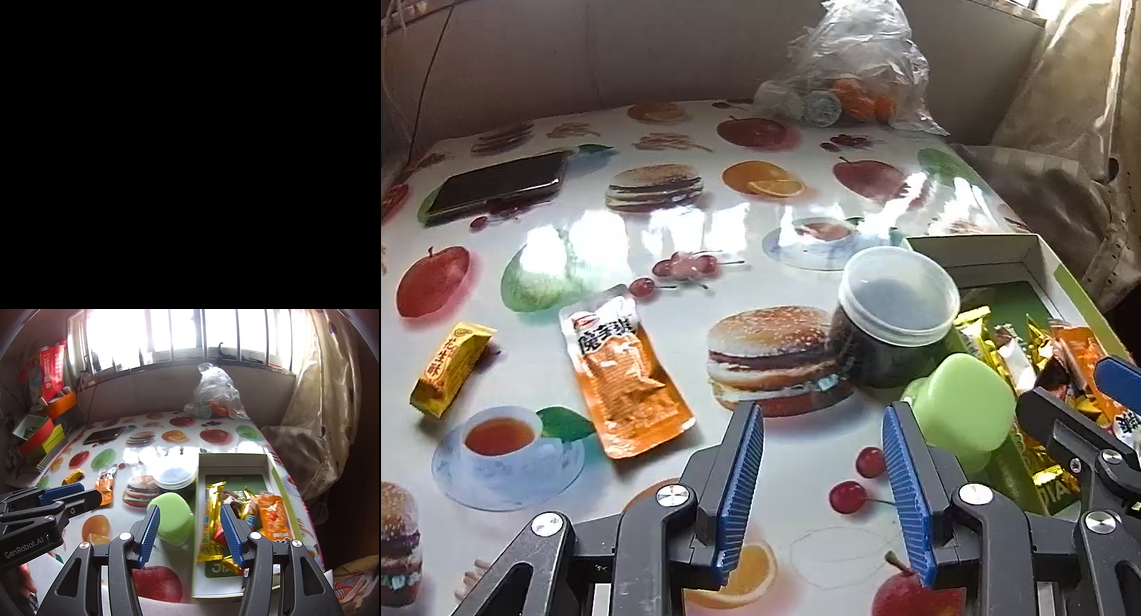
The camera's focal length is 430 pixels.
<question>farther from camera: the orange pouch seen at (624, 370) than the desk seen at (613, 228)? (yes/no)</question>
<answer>no</answer>
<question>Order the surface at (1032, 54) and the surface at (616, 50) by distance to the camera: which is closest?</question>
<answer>the surface at (616, 50)</answer>
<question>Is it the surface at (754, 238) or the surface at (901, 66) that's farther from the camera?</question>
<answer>the surface at (901, 66)</answer>
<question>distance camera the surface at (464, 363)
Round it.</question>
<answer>0.23 metres</answer>
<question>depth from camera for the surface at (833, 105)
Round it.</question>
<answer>0.48 metres</answer>
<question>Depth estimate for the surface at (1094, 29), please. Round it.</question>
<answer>0.45 metres</answer>
